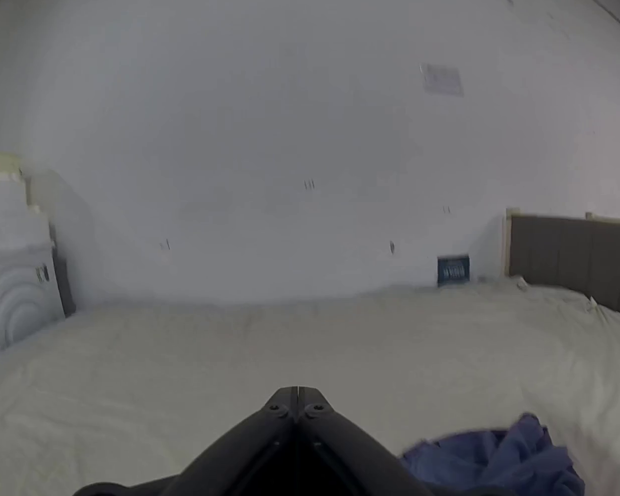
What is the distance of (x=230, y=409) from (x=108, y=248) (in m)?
1.085

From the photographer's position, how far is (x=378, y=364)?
21.79 inches

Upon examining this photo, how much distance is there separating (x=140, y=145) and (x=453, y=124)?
4.649 feet

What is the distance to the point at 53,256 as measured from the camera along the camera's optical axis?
106.5 centimetres

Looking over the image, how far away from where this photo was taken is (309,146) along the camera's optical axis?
1.117m

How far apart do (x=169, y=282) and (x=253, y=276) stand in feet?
1.254

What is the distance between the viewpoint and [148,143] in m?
1.049

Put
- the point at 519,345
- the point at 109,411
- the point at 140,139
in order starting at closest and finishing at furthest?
the point at 109,411
the point at 519,345
the point at 140,139

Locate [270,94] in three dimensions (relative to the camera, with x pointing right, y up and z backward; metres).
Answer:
(-0.158, 0.645, -1.071)

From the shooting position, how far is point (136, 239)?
1.104m

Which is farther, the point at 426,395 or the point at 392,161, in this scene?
the point at 392,161

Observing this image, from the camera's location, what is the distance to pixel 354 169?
1146mm

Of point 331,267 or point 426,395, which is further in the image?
point 331,267

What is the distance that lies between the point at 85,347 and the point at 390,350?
81.5 centimetres

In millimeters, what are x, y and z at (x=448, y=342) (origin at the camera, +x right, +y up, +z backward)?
(341, -225, -615)

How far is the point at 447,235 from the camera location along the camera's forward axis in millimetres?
1225

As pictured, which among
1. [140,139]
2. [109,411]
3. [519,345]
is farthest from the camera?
[140,139]

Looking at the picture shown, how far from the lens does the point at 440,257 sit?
1.237m

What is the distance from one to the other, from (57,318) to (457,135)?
1.870 meters

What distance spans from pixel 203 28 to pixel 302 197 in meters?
0.937

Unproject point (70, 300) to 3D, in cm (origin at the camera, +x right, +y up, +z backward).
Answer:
(-125.0, -25.2, -110.8)

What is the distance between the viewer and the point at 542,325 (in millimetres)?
611

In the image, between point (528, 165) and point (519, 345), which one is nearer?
point (519, 345)
